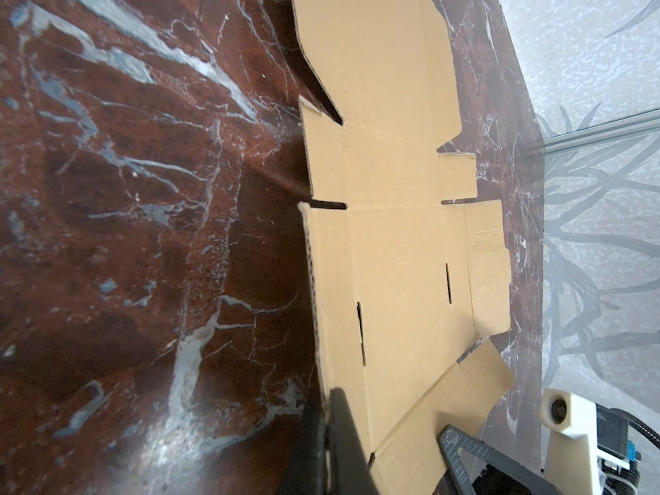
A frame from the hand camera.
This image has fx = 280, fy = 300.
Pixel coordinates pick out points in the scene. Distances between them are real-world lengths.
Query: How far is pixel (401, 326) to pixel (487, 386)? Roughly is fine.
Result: 168mm.
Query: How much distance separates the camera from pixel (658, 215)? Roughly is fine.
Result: 586mm.
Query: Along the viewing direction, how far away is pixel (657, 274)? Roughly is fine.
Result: 560mm.
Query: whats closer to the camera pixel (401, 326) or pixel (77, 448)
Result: Pixel (77, 448).
